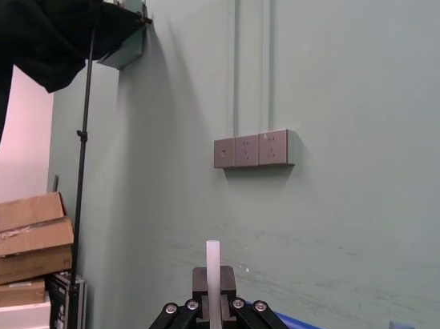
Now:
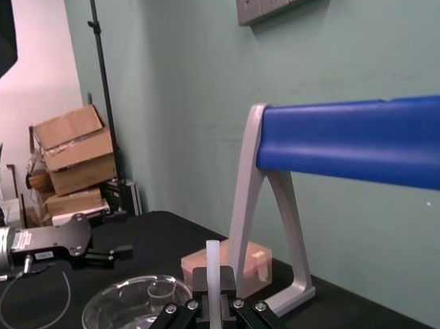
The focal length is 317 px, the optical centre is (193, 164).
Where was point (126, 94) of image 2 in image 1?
[95, 189]
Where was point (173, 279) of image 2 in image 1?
out of view
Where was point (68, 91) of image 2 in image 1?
[35, 169]
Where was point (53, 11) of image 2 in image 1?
[41, 94]
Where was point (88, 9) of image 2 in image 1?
[76, 102]
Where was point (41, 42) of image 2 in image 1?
[21, 120]
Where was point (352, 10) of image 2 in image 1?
[307, 184]
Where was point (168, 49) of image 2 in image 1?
[145, 163]
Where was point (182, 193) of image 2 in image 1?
[133, 303]
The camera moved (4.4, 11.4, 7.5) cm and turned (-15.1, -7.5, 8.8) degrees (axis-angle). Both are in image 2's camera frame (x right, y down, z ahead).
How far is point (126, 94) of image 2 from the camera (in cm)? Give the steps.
Same point in image 1: (95, 189)
Lens distortion: small
Without the rotation = (95, 189) rotated by (15.1, 7.5, -8.8) degrees = (137, 117)
Shift in y = 117 - 94 = 23 px
Pixels from centre = 117 - 164 = -47 px
Depth = (focal length × move down - pixels from centre × move ahead) / shift = (317 × 11.4 - (-47) × 7.5) / 23 = (3613.8 - (-352.5)) / 23 = 3966.3 / 23 = 172.4 cm
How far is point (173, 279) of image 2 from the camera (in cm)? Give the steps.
Same point in image 1: out of view, so can't triangulate
Depth ≈ 30.5 cm
